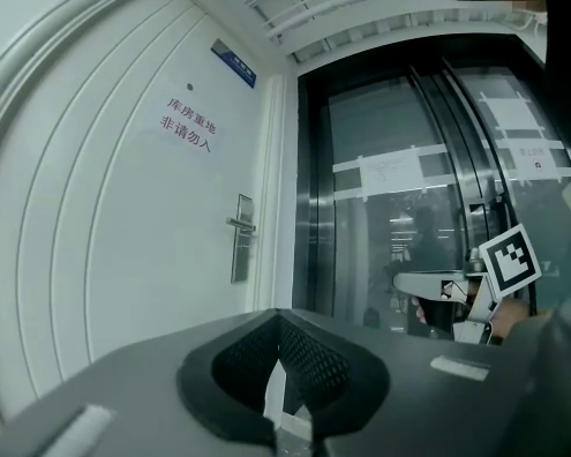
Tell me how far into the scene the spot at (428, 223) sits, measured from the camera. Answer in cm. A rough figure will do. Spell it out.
sixty-nine centimetres
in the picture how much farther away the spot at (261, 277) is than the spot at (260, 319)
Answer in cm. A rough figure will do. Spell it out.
fifty-seven centimetres
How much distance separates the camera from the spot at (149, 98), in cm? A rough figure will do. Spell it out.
thirty-four centimetres
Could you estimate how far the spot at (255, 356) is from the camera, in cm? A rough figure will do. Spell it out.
eight centimetres
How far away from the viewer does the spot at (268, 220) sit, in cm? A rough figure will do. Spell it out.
seventy-one centimetres
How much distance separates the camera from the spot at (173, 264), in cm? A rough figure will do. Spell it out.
forty-three centimetres
